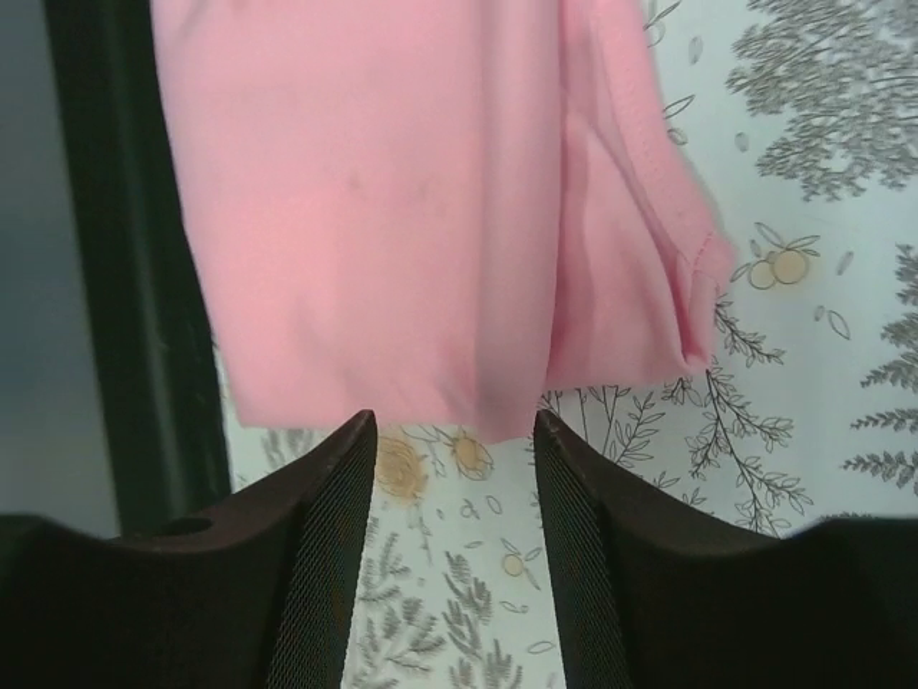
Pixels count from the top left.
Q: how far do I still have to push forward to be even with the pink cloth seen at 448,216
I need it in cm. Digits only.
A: 8.6
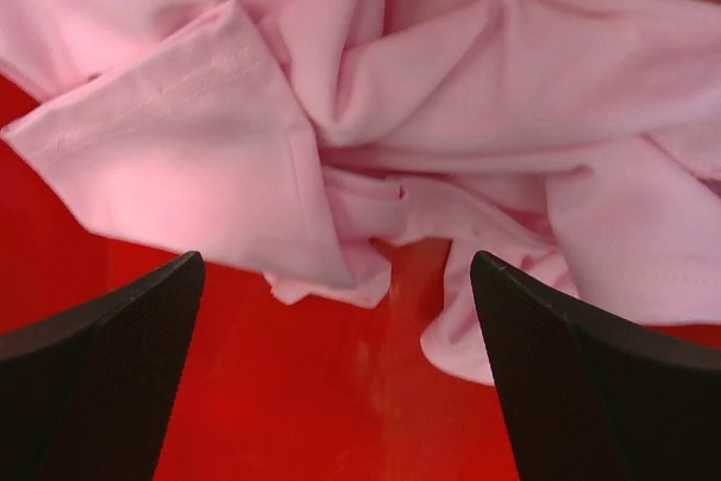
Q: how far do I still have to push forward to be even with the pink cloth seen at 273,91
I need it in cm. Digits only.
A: 3.1
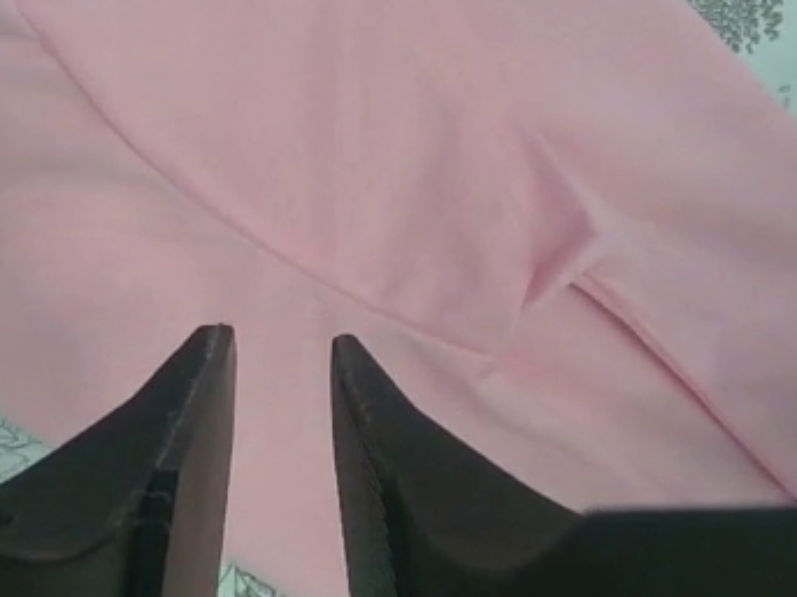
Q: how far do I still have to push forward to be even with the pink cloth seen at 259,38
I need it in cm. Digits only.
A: 13.1
